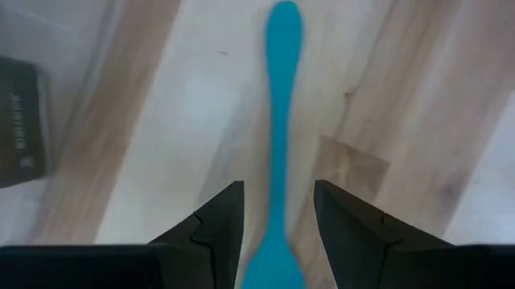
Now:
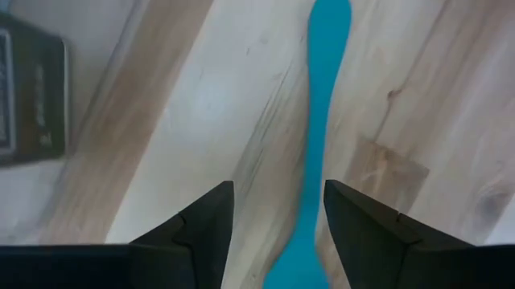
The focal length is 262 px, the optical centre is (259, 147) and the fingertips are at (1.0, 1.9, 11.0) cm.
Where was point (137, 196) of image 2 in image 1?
[121, 202]
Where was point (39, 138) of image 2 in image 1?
[20, 161]
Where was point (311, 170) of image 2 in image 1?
[277, 170]
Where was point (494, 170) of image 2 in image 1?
[450, 159]
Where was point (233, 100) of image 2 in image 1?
[202, 110]
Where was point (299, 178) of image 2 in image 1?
[268, 178]
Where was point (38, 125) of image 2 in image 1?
[17, 150]
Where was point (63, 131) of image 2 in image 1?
[44, 152]
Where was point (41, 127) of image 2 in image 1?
[21, 151]
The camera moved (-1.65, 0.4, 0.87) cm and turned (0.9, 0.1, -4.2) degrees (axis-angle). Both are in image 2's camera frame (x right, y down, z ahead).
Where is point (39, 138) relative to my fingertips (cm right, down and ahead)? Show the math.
Same point in image 1: (20, 161)
Lens distortion: small, but the parallax is too slight for a reliable depth
Depth ≈ 10.7 cm
Right of the camera = (x - centre x) · depth / focal length = (39 - 259) · 10.7 / 262 = -9.0 cm
Down from the camera = (y - centre y) · depth / focal length = (138 - 147) · 10.7 / 262 = -0.4 cm
Offset = (right, down, depth) - fingertips = (-9.0, -0.4, 10.7) - (1.0, 1.9, 11.0) = (-10.0, -2.3, -0.3) cm
Would the fingertips close on that exact spot? no
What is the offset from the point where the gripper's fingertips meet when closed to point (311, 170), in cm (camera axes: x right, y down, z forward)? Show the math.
Same point in image 1: (277, 170)
Lens distortion: small
Without the rotation = (277, 170) rotated by (-0.9, -0.1, 4.2) degrees = (275, 175)
Parallax in x = 275 - 311 = -36 px
Pixels from centre = 275 - 259 = 16 px
Depth = (focal length · move right - pixels from centre · move ahead) / parallax = (262 · (-1.65) - 16 · 0.87) / (-36) = (-432.3 - 13.92) / (-36) = -446.22 / (-36) = 12.4 cm
Right of the camera = (x - centre x) · depth / focal length = (311 - 259) · 12.4 / 262 = 2.5 cm
Down from the camera = (y - centre y) · depth / focal length = (170 - 147) · 12.4 / 262 = 1.1 cm
Offset = (right, down, depth) - fingertips = (2.5, 1.1, 12.4) - (1.0, 1.9, 11.0) = (1.5, -0.8, 1.4) cm
Would the fingertips close on that exact spot? no
